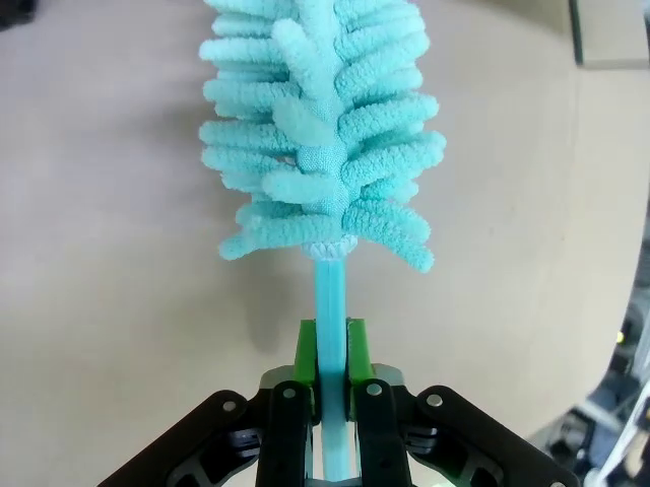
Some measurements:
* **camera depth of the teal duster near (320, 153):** 0.096 m
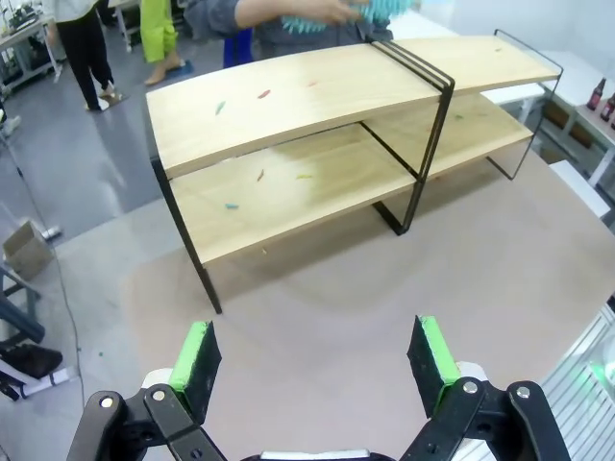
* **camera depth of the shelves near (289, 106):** 0.418 m
